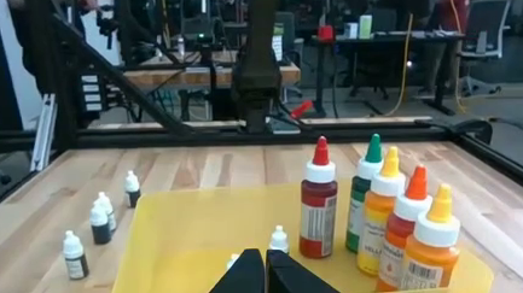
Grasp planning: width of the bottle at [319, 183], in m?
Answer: 0.032
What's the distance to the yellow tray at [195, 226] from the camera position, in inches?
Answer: 16.1
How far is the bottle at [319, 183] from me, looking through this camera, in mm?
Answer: 364
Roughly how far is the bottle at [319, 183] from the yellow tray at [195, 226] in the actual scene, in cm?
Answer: 13.4
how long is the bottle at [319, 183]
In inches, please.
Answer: 4.7
